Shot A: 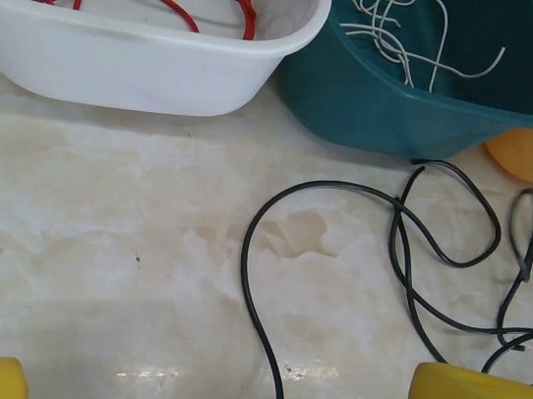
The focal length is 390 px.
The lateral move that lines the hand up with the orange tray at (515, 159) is two hundred seven millimetres to the right.
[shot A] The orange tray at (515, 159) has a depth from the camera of two hundred sixty-six millimetres.
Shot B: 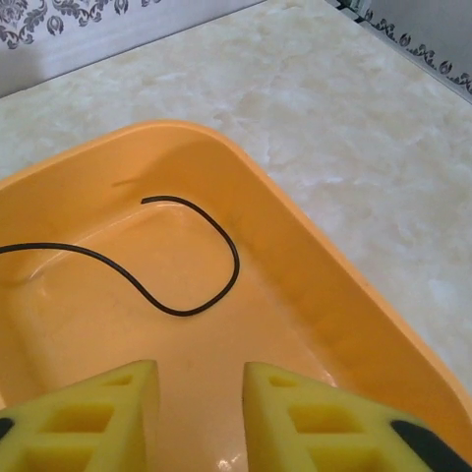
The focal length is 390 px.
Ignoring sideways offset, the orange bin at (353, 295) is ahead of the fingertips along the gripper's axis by eighty-nine millimetres.
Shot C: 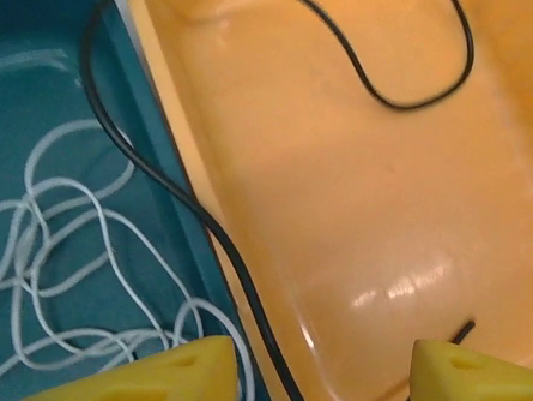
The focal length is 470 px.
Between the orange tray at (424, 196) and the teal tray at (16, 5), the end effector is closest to the orange tray.
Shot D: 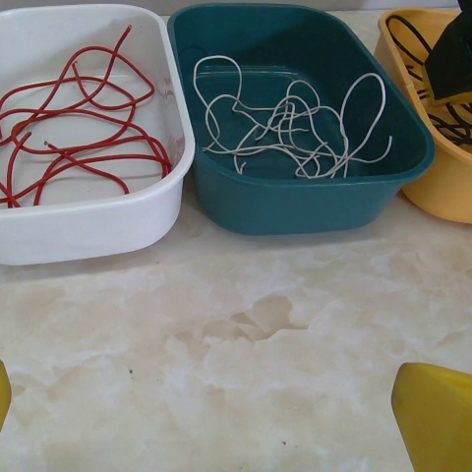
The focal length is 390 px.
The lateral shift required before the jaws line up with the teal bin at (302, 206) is sixty-three millimetres to the right.
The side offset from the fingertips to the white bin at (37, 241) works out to ninety millimetres to the left.
